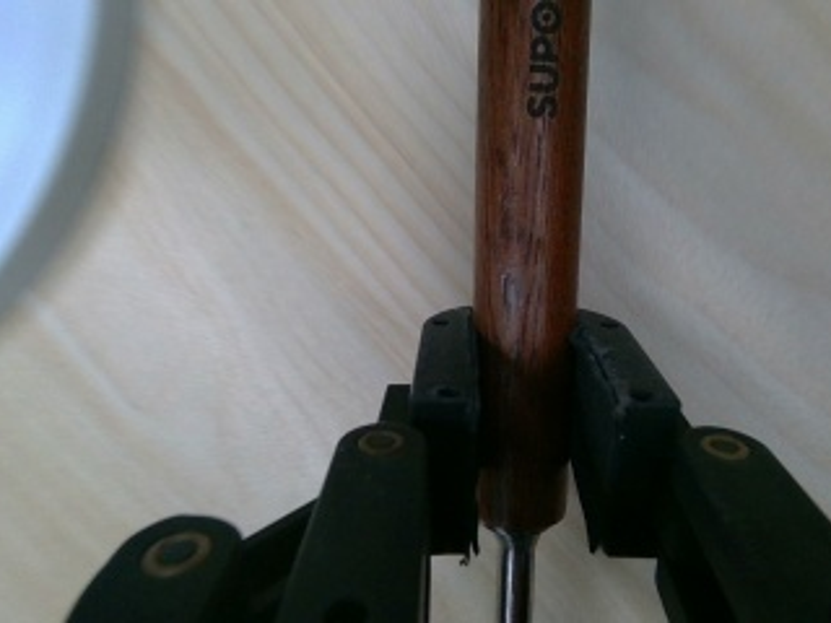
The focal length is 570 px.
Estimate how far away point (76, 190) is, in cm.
12.9
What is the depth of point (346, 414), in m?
0.131
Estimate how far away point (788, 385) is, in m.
0.127
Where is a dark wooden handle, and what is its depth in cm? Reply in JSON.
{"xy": [533, 195], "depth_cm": 8.2}
